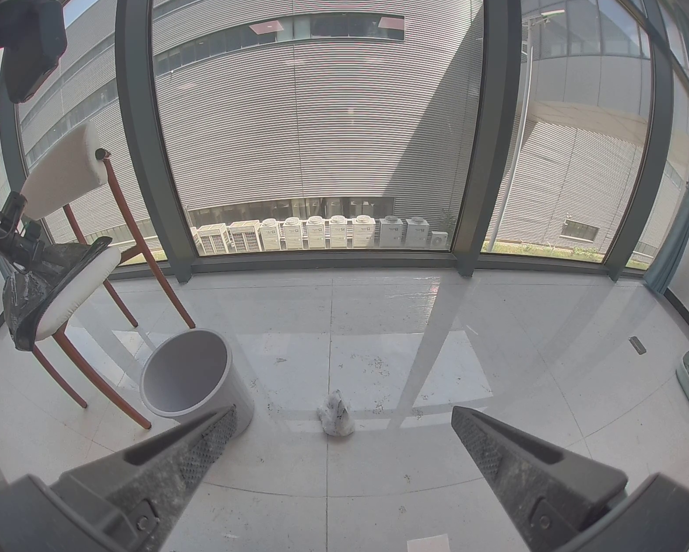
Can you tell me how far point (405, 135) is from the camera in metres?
0.874

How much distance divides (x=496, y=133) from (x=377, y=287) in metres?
0.803

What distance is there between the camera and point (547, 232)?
1.068 metres

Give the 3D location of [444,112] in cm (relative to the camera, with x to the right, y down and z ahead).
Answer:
(41.3, -70.0, 81.0)

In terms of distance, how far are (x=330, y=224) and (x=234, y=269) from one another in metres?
0.547

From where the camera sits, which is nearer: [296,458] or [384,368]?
[296,458]

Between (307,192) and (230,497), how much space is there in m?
1.122

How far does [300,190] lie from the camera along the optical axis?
39.65 inches

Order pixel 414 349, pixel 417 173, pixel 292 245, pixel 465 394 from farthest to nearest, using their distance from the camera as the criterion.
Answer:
pixel 292 245 > pixel 417 173 > pixel 414 349 > pixel 465 394

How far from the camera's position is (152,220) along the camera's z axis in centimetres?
86.0

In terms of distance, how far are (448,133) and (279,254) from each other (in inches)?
38.38

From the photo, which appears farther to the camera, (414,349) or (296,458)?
(414,349)

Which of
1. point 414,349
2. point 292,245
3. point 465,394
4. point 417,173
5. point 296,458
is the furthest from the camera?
point 292,245

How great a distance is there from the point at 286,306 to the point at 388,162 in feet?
2.470

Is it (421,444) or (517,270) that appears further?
(517,270)

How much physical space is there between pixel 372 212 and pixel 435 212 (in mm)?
313

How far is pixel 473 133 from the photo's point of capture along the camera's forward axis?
84.7cm

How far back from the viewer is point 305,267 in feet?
3.668

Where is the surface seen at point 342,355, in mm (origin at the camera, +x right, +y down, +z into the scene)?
(-5, 256, 704)

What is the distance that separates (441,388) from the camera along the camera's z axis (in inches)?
23.22

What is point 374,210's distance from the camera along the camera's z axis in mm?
1062

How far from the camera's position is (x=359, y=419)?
528 millimetres

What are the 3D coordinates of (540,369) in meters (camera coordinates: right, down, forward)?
(0.701, 0.312, 0.599)
